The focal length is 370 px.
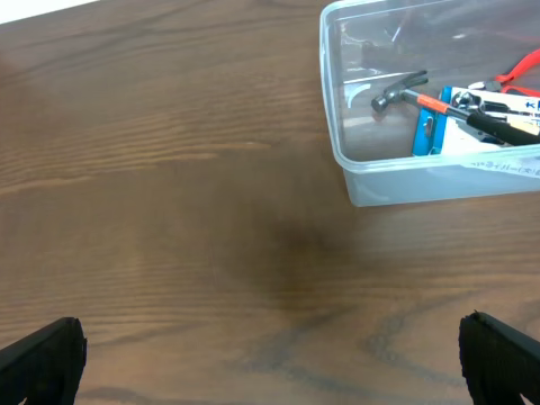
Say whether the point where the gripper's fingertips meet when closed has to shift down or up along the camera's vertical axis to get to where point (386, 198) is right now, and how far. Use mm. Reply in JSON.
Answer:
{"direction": "up", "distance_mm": 38}

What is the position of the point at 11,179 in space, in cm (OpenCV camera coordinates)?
(-32.6, -2.9, 46.9)

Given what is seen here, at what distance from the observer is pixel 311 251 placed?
347 mm

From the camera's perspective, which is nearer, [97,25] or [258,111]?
[258,111]

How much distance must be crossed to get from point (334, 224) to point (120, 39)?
430 mm

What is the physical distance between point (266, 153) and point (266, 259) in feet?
0.397

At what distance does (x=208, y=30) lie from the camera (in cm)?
51.4

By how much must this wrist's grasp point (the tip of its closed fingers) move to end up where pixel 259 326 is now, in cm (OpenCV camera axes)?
(-1.2, 7.7, 23.2)

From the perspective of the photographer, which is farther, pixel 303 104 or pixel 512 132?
pixel 303 104

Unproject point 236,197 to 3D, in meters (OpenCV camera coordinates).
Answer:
(-0.035, -0.005, 0.390)

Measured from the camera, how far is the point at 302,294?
33.2cm

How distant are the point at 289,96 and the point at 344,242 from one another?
193 millimetres

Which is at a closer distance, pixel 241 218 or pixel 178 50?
pixel 241 218

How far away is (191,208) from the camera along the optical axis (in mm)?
396

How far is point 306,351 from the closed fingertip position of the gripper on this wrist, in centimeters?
23.6

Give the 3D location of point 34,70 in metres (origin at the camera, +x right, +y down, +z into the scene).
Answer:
(-0.354, -0.199, 0.557)

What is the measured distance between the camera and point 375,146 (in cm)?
38.0

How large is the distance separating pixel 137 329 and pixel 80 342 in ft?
0.921

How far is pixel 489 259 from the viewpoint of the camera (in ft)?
1.016

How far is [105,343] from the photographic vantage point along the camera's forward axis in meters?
0.351

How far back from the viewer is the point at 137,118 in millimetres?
469

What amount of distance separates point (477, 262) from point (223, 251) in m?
0.234

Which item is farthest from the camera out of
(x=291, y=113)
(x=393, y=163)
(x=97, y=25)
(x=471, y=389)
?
(x=97, y=25)

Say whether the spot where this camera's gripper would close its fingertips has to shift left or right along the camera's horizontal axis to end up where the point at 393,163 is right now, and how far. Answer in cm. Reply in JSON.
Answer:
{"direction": "right", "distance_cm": 8.8}

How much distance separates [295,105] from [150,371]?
315 millimetres

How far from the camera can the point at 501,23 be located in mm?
367

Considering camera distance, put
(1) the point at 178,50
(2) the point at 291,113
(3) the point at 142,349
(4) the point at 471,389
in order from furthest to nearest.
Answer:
(1) the point at 178,50
(2) the point at 291,113
(3) the point at 142,349
(4) the point at 471,389
